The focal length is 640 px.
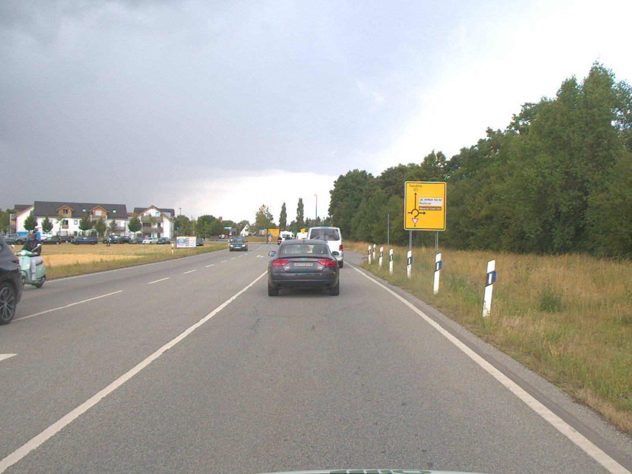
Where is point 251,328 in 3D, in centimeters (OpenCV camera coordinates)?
(-108, 145, 1068)

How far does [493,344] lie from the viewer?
8951 millimetres

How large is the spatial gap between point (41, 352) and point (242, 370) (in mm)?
3055

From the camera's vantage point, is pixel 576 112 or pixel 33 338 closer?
pixel 33 338

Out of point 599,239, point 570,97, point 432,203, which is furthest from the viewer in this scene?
point 432,203

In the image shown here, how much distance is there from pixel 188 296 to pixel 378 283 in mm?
6847

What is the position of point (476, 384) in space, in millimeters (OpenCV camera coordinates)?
(1687, 1480, 6648)

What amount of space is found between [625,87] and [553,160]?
6.25 m

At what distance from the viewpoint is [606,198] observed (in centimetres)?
2771

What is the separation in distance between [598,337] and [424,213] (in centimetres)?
3060

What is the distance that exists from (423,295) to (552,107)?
72.2 feet

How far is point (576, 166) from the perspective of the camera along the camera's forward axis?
1266 inches

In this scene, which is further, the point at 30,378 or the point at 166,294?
the point at 166,294

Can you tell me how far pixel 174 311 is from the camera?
521 inches

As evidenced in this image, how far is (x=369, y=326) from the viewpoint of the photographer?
35.5 ft

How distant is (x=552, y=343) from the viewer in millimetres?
8936

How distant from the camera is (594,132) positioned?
32316 mm

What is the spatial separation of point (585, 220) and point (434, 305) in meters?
22.7

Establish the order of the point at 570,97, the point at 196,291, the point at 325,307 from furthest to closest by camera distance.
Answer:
1. the point at 570,97
2. the point at 196,291
3. the point at 325,307

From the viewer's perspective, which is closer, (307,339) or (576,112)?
(307,339)

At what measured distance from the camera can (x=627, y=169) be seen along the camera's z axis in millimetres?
25815

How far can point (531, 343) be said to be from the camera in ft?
28.4

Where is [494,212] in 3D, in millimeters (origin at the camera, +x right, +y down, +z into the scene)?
(12328, -1625, 43502)
